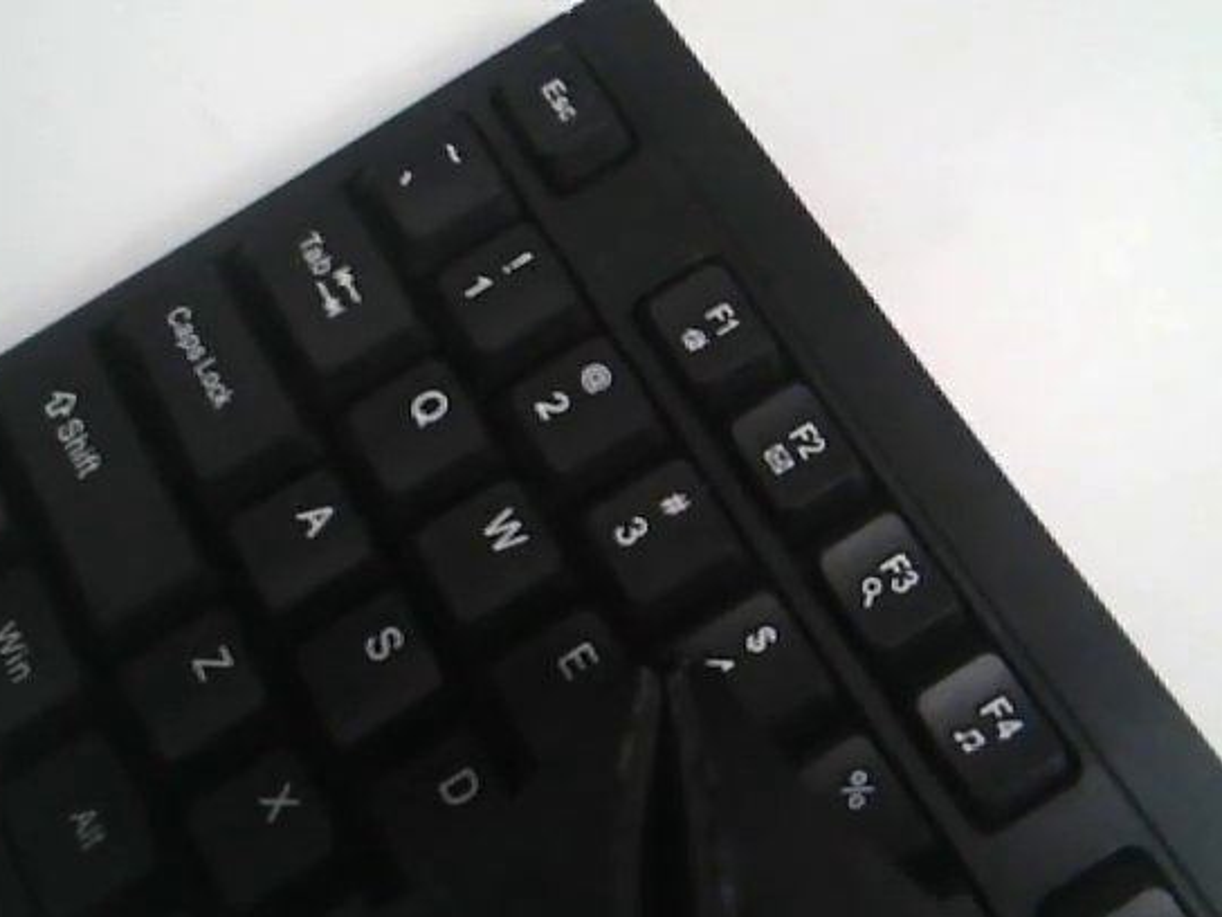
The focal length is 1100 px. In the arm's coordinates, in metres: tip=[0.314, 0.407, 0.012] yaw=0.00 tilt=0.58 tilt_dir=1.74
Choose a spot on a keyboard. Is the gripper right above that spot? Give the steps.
Keyboard: pixel (526, 405)
Spot straight below the gripper: (664, 805)
Error right in the image ≈ -0.017 m
Error up in the image ≈ 0.047 m
Image right, in the arm's axes = (cos(yaw), sin(yaw)) = (cos(0.00), sin(0.00)) = (1.000, 0.000)
Image up, in the arm's axes = (-sin(yaw), cos(yaw)) = (0.000, 1.000)
Move = error right · image right + error up · image up = -0.017 · (1.000, 0.000) + 0.047 · (0.000, 1.000) = (-0.017, 0.047) m
New position = tip + move = (0.314, 0.407) + (-0.017, 0.047) = (0.297, 0.454) m
Length of the move = √((-0.017)² + 0.047²) = 0.050 m
Lined up (within 0.02 m)? 0.050 ≥ 0.02, so no
